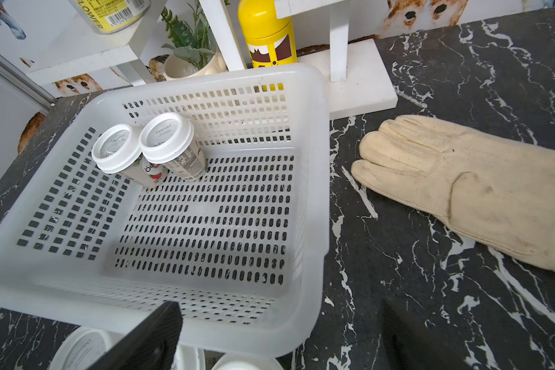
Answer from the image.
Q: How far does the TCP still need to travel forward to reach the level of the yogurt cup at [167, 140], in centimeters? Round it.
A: 20 cm
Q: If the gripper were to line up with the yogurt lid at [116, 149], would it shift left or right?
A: left
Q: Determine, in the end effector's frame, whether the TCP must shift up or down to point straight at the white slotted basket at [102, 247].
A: down
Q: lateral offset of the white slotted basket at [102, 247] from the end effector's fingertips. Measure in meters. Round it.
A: left by 0.26 m
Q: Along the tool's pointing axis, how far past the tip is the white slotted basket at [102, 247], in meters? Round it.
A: 0.17 m
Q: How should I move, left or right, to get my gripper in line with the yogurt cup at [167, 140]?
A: left
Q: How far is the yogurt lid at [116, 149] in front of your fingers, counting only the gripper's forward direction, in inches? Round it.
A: 9 in
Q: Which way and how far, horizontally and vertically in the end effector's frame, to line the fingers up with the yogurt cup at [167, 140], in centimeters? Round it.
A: left by 14 cm / up by 2 cm
